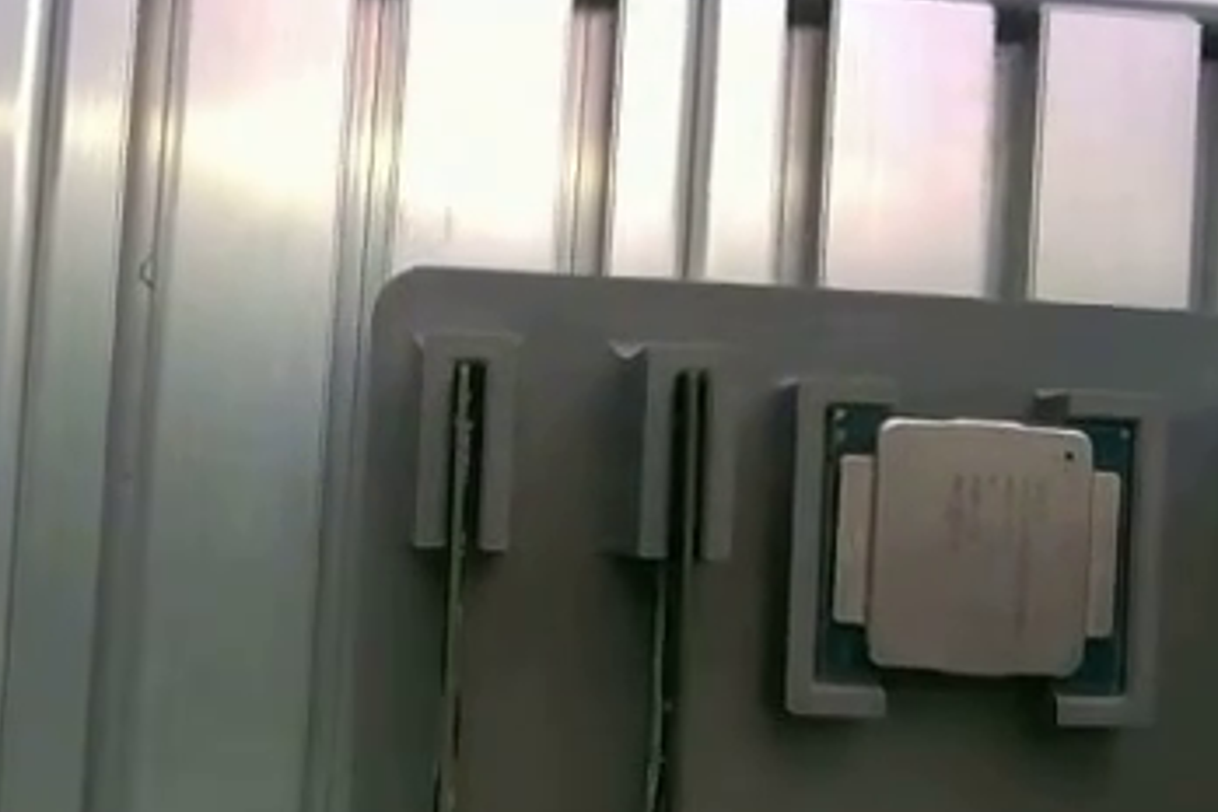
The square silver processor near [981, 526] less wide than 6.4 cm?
yes
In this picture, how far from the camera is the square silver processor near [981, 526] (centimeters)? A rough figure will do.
The depth of the square silver processor near [981, 526] is 23 cm.
